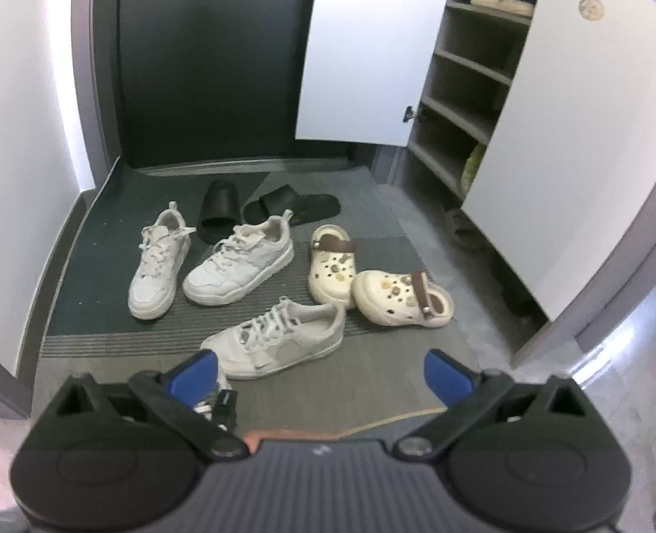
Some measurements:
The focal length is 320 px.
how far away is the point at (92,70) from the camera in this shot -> The point at (92,70) sits about 0.568 metres away.
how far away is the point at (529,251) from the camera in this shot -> The point at (529,251) sits about 0.608 metres away.
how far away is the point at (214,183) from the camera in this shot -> The point at (214,183) sits about 0.921 metres away.
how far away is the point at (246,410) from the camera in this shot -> The point at (246,410) sits about 0.522 metres away.
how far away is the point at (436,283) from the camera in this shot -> The point at (436,283) sits about 0.847 metres away.
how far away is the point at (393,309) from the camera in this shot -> The point at (393,309) sits about 0.639 metres away.
